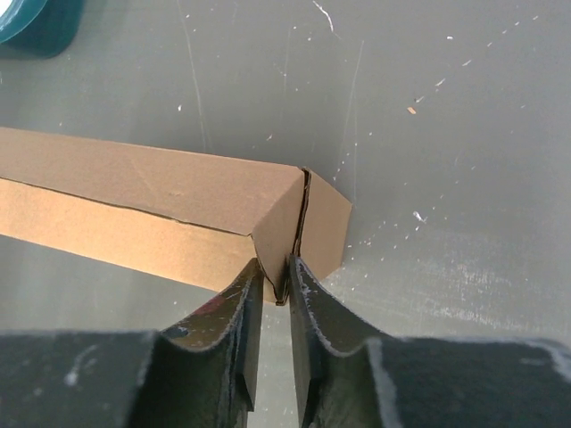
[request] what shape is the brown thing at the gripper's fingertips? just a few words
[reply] long and boxy, with flat sides
[request] Hey, which is nearer the camera, pixel (467, 300) or pixel (104, 52)? Tell me briefly.
[reply] Pixel (467, 300) is closest.
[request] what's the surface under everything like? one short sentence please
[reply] it's a flat grey surface with scratches and pale marks on it.
[request] Find the depth of the box at (293, 214). Tell me briefly.
[reply] Depth: 169 mm.
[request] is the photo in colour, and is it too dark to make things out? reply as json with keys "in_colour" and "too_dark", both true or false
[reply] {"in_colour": true, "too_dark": false}
